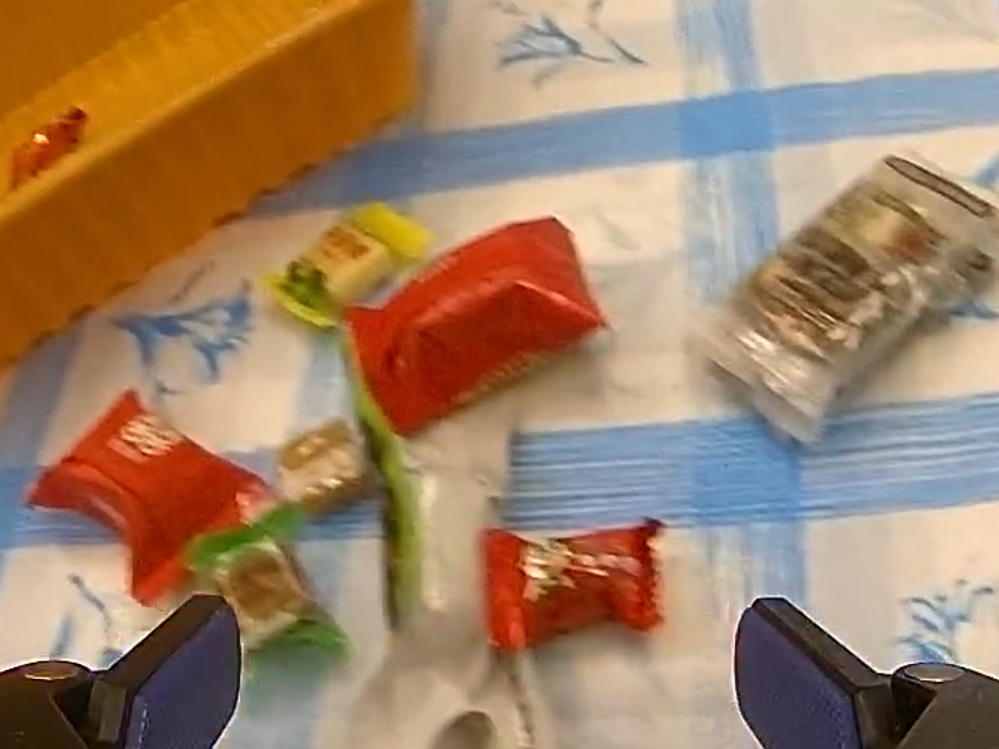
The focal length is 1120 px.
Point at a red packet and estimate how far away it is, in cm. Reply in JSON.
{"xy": [503, 305], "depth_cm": 27.0}
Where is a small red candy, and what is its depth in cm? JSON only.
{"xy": [130, 473], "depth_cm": 27.9}
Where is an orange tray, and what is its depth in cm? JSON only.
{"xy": [221, 2], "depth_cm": 46.3}
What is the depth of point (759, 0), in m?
0.364
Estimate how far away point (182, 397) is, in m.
0.323
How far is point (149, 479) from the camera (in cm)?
27.8
